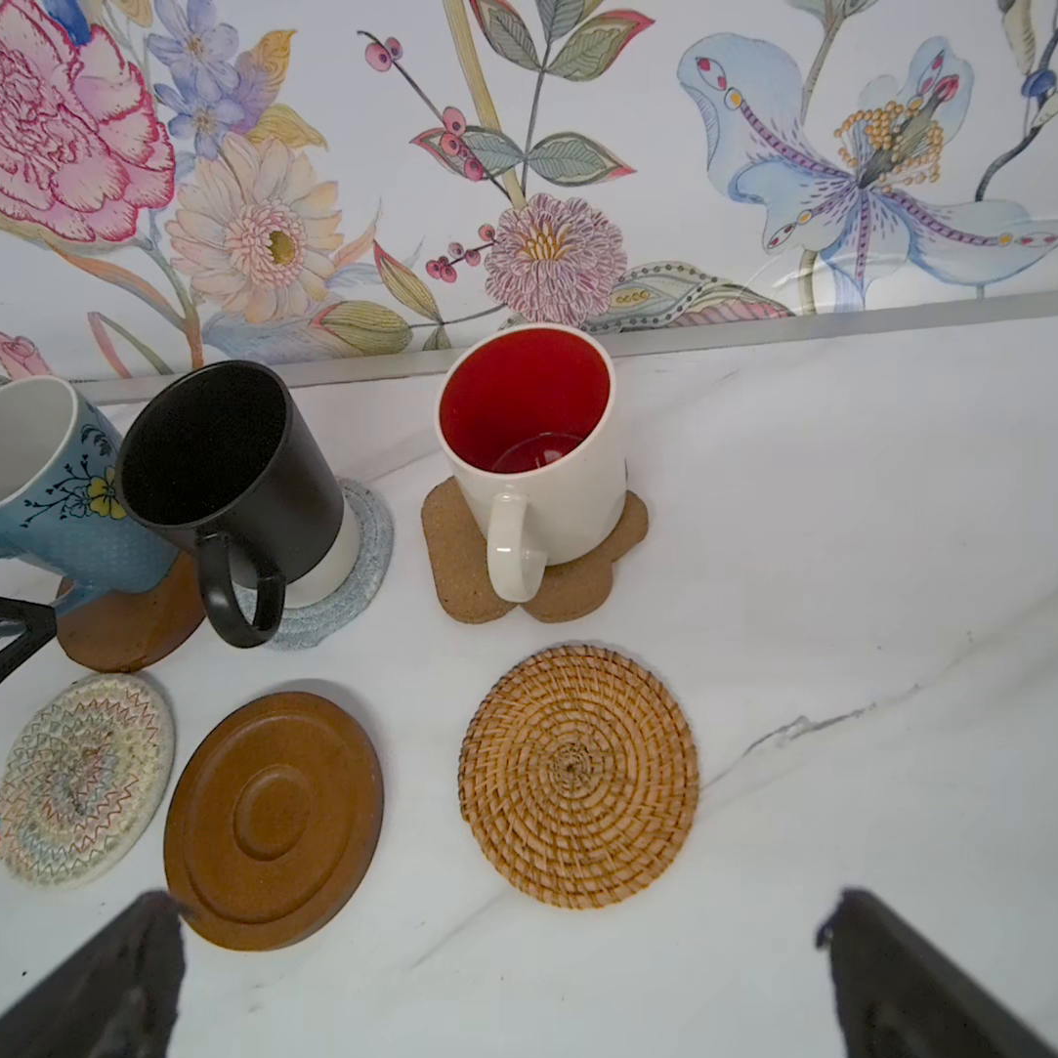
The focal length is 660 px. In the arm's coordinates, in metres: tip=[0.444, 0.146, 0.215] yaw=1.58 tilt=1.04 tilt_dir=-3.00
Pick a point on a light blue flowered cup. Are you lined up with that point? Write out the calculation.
Light blue flowered cup: pixel (49, 478)
Spot straight below the gripper: (612, 982)
Offset right in the image ≈ -0.233 m
Offset up in the image ≈ 0.181 m
Image right, in the arm's axes = (cos(yaw), sin(yaw)) = (cos(1.58), sin(1.58)) = (-0.009, 1.000)
Image up, in the arm's axes = (-sin(yaw), cos(yaw)) = (-1.000, -0.009)
Move = offset right × image right + offset up × image up = -0.233 × (-0.009, 1.000) + 0.181 × (-1.000, -0.009) = (-0.179, -0.235) m
Target = tip + move = (0.444, 0.146) + (-0.179, -0.235) = (0.265, -0.089) m
Distance to move = √((-0.179)² + (-0.235)²) = 0.295 m
Lined up (within 0.02 m)? 0.295 ≥ 0.02, so no
